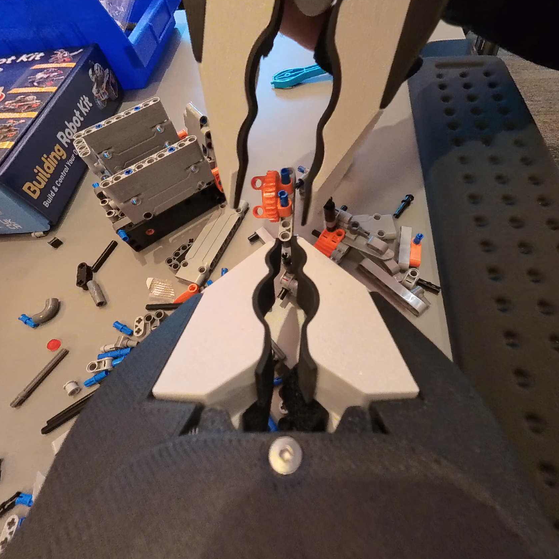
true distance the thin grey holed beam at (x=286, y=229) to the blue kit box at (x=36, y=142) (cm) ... 25.4
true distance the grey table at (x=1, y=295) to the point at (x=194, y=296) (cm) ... 25.0
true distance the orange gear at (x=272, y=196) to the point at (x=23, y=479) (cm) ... 22.8
